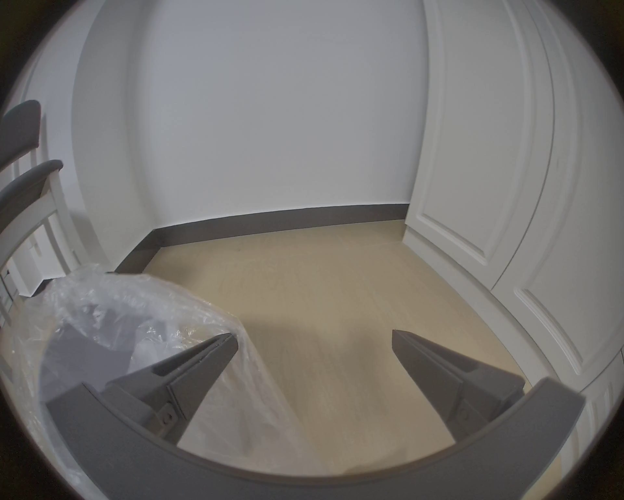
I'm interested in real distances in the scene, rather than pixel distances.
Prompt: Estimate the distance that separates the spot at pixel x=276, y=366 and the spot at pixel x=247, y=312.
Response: ~6.1 inches

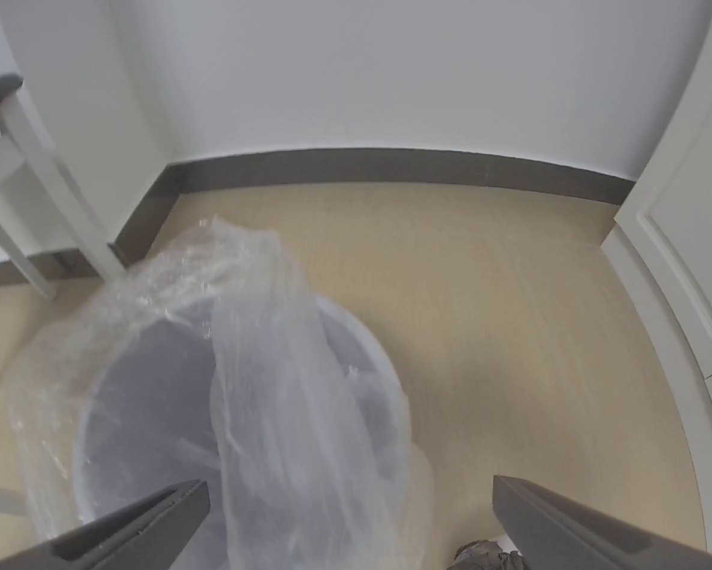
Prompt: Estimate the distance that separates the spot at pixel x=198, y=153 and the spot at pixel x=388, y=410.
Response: ~29.7 inches

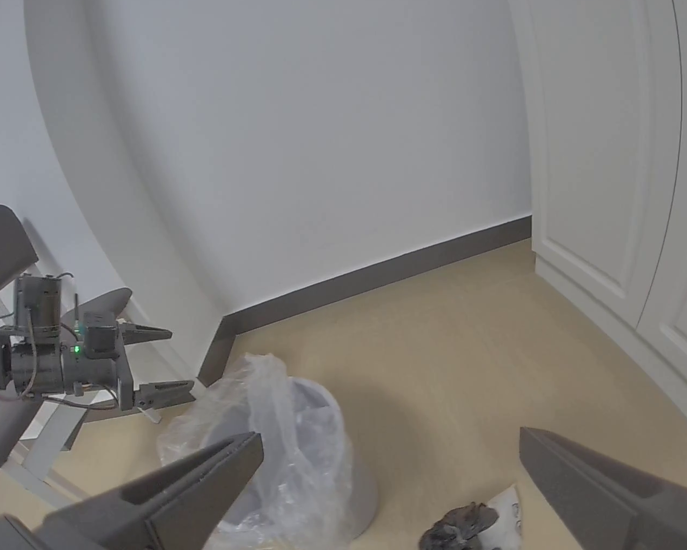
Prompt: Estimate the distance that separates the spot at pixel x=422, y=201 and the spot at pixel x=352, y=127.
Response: ~12.2 inches

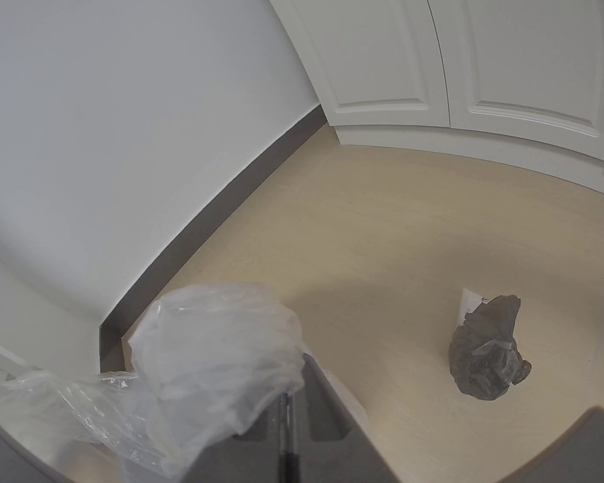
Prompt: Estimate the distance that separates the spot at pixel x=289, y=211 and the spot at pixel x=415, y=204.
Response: ~13.6 inches

